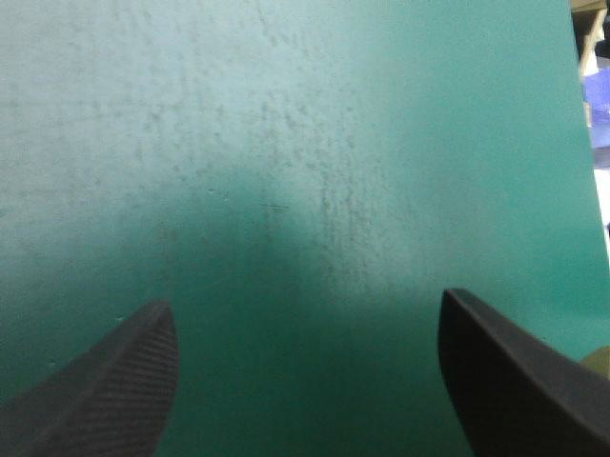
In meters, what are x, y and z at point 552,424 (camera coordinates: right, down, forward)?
(0.037, 0.032, 0.070)

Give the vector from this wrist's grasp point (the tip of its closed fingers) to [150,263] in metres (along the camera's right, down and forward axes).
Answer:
(-0.070, -0.005, 0.093)

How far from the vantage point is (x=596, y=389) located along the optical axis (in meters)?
0.073

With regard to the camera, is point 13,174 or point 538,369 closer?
point 538,369

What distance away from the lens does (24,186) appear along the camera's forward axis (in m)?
0.188

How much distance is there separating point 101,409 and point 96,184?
14.5cm

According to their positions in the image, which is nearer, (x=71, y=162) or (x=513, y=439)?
(x=513, y=439)

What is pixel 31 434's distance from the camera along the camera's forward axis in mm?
65

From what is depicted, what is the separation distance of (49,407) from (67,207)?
141 millimetres

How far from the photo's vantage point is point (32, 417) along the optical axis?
0.070 meters

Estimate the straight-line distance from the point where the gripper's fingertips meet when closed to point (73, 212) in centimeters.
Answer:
12.8

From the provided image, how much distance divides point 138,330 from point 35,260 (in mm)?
110

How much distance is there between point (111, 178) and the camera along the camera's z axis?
0.692 feet

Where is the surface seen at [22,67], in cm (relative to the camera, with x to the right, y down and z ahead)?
(-11.4, -5.7, 19.5)

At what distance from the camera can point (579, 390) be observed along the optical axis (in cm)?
7.3

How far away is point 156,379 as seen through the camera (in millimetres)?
104

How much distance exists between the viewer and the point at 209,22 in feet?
0.850

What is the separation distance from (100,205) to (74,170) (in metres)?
0.018

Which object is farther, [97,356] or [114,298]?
[114,298]

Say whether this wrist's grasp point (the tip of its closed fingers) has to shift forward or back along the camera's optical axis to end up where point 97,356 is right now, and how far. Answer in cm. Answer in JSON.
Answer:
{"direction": "back", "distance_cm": 3.1}

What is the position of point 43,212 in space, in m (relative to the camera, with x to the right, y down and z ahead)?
(-0.104, 0.003, 0.191)

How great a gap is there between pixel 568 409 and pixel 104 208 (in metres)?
0.189

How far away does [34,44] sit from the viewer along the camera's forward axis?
19.9 centimetres

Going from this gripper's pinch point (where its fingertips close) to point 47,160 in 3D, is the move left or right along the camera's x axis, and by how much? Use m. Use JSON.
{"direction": "left", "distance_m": 0.106}
